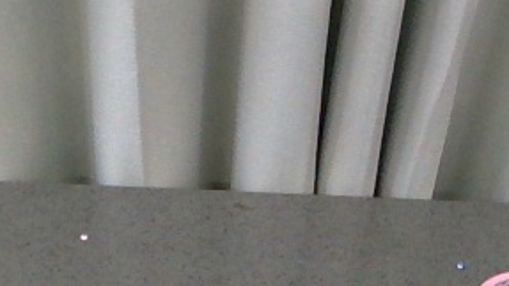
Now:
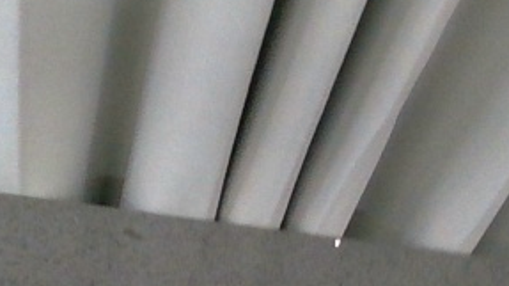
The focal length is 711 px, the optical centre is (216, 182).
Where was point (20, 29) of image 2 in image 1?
[135, 31]
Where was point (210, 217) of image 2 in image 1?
[309, 192]
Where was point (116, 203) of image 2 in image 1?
[226, 187]
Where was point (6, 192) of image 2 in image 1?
[133, 185]
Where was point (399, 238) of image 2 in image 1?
[488, 200]
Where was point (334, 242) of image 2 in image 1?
[424, 202]
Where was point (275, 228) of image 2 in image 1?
[369, 196]
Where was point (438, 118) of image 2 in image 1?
[502, 76]
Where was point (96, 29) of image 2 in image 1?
[195, 28]
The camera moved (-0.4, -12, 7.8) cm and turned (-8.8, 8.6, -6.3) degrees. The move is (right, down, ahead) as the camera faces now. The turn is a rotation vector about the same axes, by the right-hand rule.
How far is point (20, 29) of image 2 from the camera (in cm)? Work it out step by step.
In image 1: (135, 31)
Lens distortion: small
Corrected for the turn = (135, 31) rotated by (8.8, -8.6, 6.3) degrees = (42, -109)
Shift in y = -109 − 29 = -138 px
Pixels from centre = -109 − 182 = -291 px
Depth = (focal length × move down − pixels from centre × move ahead) ÷ shift = (711 × (-12) − (-291) × 7.8) ÷ (-138) = (-8532 − (-2269.8)) ÷ (-138) = -6262.2 ÷ (-138) = 45.4 cm
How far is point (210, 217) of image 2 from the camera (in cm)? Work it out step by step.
In image 1: (309, 192)
Lens distortion: small
Corrected for the turn = (309, 192) rotated by (8.8, -8.6, 6.3) degrees = (206, 87)
Shift in y = 87 − 217 = -130 px
Pixels from centre = 87 − 182 = -95 px
Depth = (focal length × move down − pixels from centre × move ahead) ÷ shift = (711 × (-12) − (-95) × 7.8) ÷ (-130) = (-8532 − (-741)) ÷ (-130) = -7791 ÷ (-130) = 59.9 cm
